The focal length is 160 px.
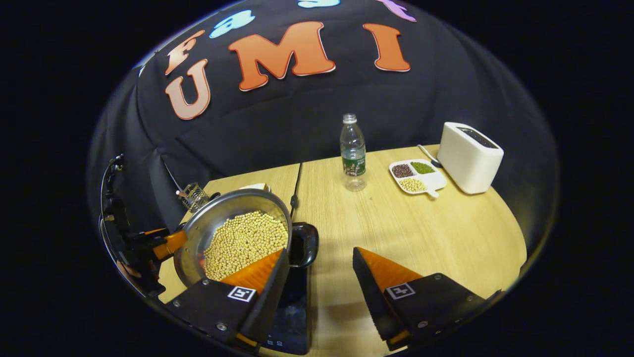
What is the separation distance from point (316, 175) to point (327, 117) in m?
0.248

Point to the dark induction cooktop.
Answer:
(292, 312)

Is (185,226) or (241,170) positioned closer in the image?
(185,226)

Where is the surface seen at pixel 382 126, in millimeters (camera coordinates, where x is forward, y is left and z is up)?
(562, -258, 252)

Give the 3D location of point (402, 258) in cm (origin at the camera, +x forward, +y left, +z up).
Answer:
(24.3, -16.4, -16.7)

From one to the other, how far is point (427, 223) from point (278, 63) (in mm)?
689

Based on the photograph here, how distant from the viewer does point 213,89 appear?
1.375 feet

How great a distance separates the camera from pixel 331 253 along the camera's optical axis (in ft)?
0.971

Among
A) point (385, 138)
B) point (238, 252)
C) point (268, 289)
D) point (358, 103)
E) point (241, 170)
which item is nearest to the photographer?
point (268, 289)

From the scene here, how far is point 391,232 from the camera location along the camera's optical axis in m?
0.299

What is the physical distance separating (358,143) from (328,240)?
0.253 metres

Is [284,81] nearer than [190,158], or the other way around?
[284,81]

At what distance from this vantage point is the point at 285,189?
51.5 cm

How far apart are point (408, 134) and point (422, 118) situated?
0.112m

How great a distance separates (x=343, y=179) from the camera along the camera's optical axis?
49.2 cm

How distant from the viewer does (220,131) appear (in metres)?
0.561

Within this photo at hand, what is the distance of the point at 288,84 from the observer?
0.451 m

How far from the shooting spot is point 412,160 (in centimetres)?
45.8
